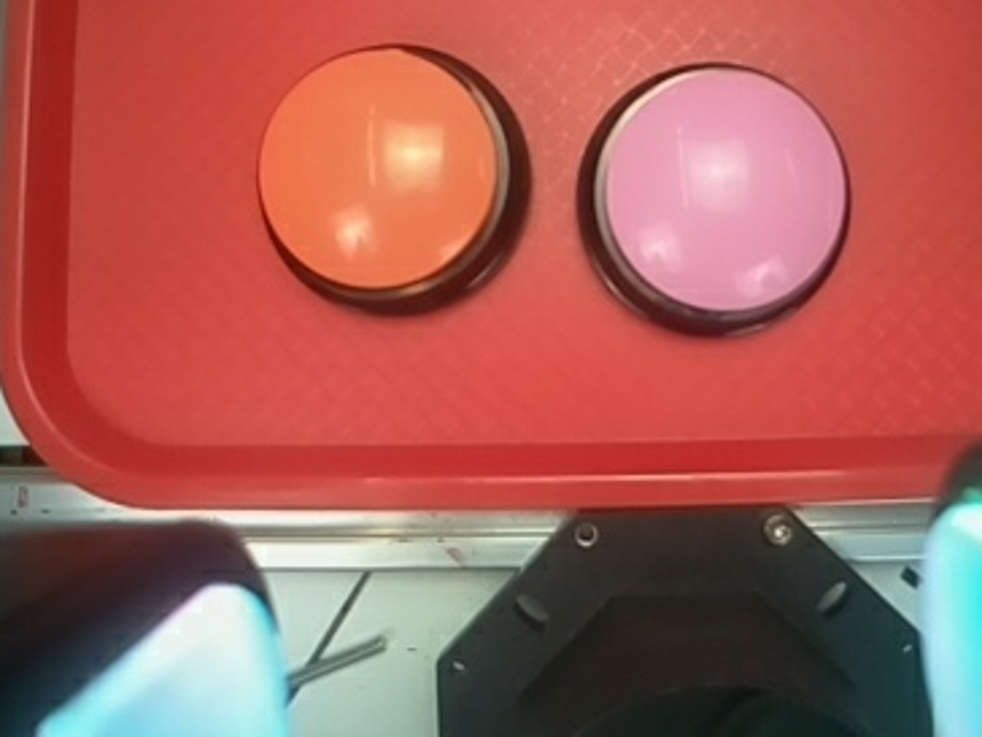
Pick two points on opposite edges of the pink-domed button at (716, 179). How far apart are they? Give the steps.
Physical size ≈ 7.9 cm
Opposite edges: (716, 66), (716, 333)
Size in pixels = 333 − 66 = 267 px
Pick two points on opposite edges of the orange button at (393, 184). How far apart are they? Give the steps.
Physical size ≈ 7.7 cm
Opposite edges: (393, 49), (393, 306)
Size in pixels = 306 − 49 = 257 px
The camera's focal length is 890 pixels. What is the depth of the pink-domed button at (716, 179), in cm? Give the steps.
Distance = focal length × physical size ÷ size in pixels = 890 × 7.9 ÷ 267 = 26.3 cm
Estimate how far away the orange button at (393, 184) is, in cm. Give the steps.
Distance = focal length × physical size ÷ size in pixels = 890 × 7.7 ÷ 257 = 26.7 cm
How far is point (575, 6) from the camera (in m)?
0.30
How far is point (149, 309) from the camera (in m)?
0.29
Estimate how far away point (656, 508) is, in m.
0.27
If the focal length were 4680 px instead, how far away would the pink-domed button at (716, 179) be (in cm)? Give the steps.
Distance = focal length × physical size ÷ size in pixels = 4680 × 7.9 ÷ 267 = 138.5 cm
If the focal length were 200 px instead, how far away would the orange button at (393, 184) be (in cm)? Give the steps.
Distance = focal length × physical size ÷ size in pixels = 200 × 7.7 ÷ 257 = 6.0 cm
